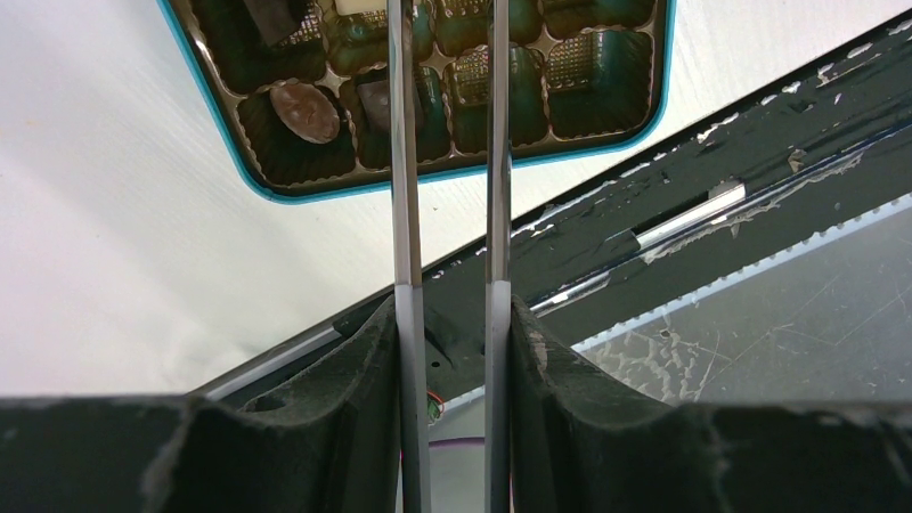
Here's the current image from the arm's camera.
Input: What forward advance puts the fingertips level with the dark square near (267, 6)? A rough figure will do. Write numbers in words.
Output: five inches
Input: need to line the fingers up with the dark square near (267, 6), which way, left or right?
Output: left
